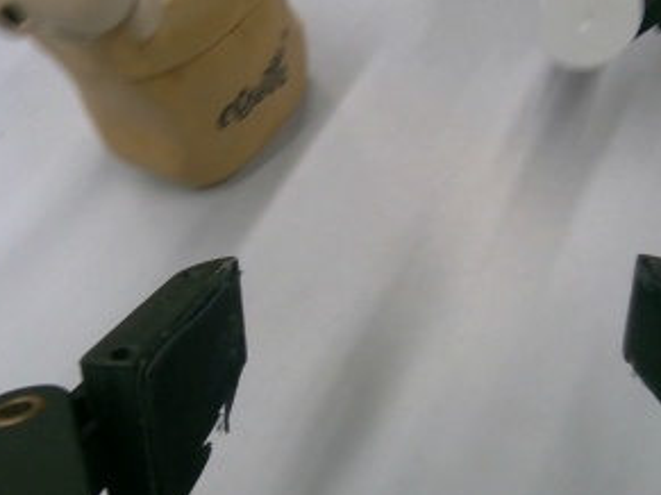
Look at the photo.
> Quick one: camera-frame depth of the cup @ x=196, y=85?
Roughly 6.0 in.
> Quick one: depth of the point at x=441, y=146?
Roughly 7.6 in.
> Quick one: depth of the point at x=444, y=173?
Roughly 7.4 in.
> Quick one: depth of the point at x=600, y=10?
Roughly 5.8 in.
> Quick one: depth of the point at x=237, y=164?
Roughly 7.5 in.
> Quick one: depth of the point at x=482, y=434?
Roughly 6.1 in.
